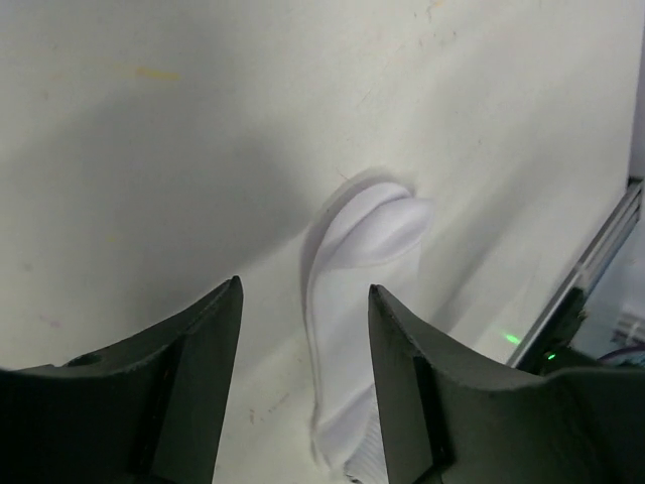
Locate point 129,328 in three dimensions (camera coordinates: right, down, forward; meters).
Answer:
(-0.069, 0.030, 0.141)

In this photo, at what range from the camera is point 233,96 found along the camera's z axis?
14.0 cm

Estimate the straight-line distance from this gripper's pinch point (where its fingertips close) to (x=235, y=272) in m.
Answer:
0.033

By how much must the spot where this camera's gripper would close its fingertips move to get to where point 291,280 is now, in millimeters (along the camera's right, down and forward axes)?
(-8, -1, 35)

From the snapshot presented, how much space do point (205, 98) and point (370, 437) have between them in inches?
9.08

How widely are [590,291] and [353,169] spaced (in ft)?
1.495

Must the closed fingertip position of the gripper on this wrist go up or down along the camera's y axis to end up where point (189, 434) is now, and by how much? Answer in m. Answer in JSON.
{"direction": "down", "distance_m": 0.027}

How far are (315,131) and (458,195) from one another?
0.124 m

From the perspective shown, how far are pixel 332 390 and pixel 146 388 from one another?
0.172 metres

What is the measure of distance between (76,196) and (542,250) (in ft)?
1.256

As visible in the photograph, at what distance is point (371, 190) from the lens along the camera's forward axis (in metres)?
0.200

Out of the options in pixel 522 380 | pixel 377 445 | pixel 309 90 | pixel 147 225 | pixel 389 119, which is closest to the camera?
pixel 522 380

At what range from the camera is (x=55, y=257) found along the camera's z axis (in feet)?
0.392

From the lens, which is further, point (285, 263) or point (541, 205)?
point (541, 205)

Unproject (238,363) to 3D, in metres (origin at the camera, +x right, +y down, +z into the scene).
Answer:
(-0.037, 0.054, 0.178)

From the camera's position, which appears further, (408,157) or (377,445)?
(377,445)

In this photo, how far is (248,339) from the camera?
0.583ft

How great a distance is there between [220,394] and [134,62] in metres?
0.103

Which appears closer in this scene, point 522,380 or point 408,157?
point 522,380

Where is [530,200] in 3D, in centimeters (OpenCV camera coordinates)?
(17.3, -3.7, 32.3)

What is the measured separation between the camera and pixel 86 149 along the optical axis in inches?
4.58

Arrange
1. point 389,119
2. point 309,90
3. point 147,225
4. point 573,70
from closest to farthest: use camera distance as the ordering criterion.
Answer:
point 147,225 → point 309,90 → point 389,119 → point 573,70

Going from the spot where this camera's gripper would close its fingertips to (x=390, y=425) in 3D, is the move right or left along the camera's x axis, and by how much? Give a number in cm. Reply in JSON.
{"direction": "right", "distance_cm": 2.4}

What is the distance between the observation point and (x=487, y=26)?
0.729ft

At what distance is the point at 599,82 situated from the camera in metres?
0.346

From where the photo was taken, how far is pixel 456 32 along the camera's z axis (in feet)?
0.678

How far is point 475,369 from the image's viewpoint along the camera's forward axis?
73 mm
